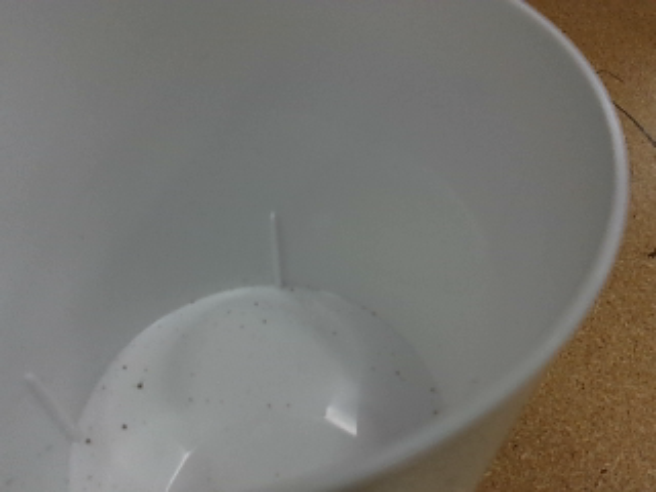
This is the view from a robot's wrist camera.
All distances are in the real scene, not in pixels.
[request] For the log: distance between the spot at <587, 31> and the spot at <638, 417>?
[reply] 0.308 metres.
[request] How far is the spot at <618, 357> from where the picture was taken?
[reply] 0.291 metres.
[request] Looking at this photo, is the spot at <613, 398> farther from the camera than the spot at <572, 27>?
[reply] No.
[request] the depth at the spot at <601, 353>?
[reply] 0.293 metres.
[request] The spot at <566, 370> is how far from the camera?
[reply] 0.286 metres.
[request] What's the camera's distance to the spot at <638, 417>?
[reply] 0.272 metres.
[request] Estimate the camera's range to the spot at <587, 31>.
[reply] 0.468 metres.
